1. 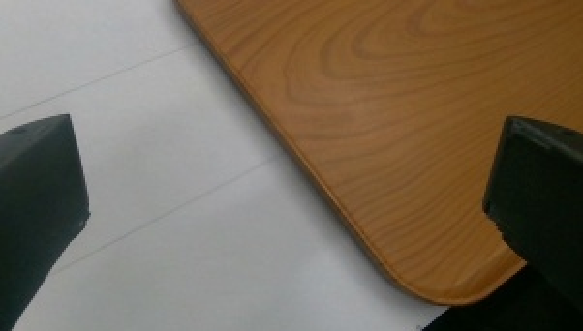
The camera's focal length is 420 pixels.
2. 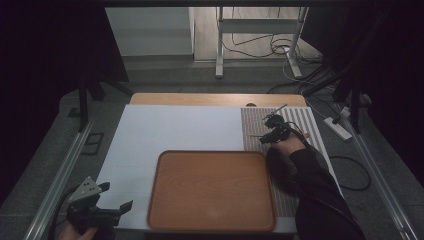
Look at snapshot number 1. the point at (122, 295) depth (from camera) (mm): 174
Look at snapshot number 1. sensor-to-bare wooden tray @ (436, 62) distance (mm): 269
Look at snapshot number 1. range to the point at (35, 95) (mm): 215
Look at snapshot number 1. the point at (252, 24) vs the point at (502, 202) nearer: point at (502, 202)
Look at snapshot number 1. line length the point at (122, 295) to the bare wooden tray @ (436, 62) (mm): 222
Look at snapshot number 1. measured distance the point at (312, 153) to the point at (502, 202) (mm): 139
